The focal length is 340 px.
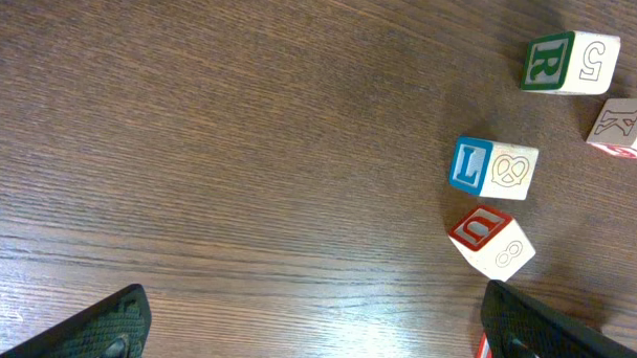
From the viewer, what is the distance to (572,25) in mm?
206

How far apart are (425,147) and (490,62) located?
2.47 inches

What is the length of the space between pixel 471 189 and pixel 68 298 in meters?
0.227

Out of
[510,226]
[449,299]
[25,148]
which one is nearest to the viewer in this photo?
[25,148]

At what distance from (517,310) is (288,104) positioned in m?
0.139

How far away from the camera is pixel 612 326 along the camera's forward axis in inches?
10.79

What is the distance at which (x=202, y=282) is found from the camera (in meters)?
0.192

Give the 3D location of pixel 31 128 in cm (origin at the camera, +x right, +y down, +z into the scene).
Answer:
(-13.5, -2.4, 15.8)

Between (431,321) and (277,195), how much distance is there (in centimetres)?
14.2

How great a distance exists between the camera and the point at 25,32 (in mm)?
150

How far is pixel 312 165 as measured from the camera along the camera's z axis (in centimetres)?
19.1

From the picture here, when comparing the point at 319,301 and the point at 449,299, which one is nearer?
the point at 319,301

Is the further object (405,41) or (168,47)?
(405,41)

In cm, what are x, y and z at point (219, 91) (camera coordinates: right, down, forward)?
(-5.0, -4.4, 17.2)

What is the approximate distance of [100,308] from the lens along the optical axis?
7.5 centimetres

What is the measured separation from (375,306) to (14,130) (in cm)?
21.8

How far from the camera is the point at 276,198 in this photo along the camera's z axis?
19.1 centimetres

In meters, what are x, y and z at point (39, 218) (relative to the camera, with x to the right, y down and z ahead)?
(-0.139, 0.020, 0.167)

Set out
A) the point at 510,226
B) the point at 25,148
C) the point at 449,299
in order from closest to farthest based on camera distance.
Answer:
the point at 25,148
the point at 510,226
the point at 449,299

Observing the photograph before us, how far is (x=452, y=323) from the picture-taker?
0.238m

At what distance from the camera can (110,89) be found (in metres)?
0.162

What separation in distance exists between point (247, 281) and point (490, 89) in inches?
7.26
